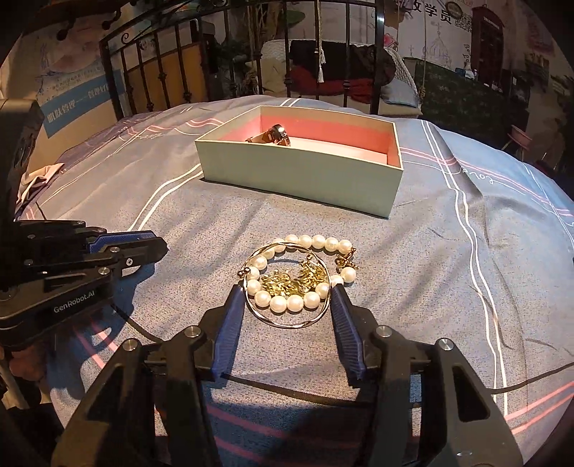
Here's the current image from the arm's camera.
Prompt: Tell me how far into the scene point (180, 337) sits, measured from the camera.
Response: 72 mm

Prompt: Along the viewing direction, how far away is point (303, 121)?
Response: 288 mm

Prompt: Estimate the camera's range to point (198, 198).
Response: 199 mm

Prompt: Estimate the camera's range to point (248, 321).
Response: 113 mm

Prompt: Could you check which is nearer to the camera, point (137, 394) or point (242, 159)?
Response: Point (137, 394)

